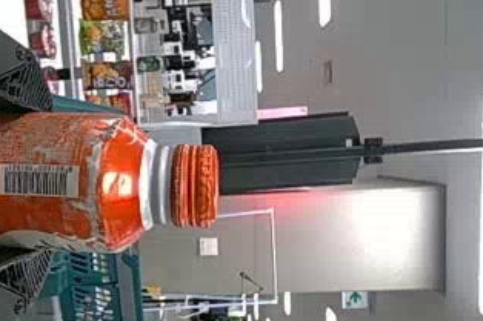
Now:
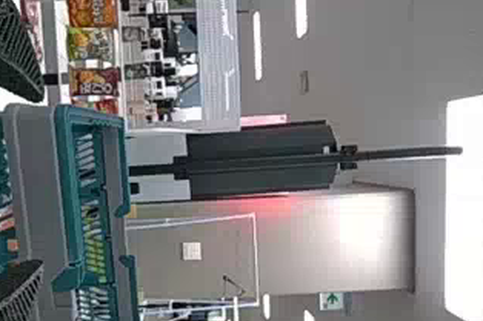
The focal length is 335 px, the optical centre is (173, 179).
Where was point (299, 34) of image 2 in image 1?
[322, 22]
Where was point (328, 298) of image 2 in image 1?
[351, 297]
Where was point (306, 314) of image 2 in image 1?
[328, 312]
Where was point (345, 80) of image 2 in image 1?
[371, 70]
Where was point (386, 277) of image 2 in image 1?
[414, 276]
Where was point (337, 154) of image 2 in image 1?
[361, 147]
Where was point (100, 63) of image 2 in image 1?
[115, 57]
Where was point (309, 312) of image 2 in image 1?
[332, 310]
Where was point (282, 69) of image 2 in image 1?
[304, 60]
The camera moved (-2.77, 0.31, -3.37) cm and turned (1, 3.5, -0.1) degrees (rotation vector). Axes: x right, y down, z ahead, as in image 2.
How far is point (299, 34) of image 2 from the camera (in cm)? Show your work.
Same point in image 1: (322, 22)
Lens distortion: small
Corrected for the turn = (322, 22) rotated by (-1, -3.5, 0.1) degrees = (297, 33)
Disparity in x = 297 − 299 = -2 px, too small to triangulate
Depth ≈ 403.0 cm
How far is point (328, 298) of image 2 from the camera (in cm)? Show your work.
Same point in image 1: (351, 297)
Lens distortion: small
Corrected for the turn = (351, 297) rotated by (-1, -3.5, 0.1) degrees = (326, 300)
Disparity in x = 326 − 328 = -2 px, too small to triangulate
Depth ≈ 326.7 cm
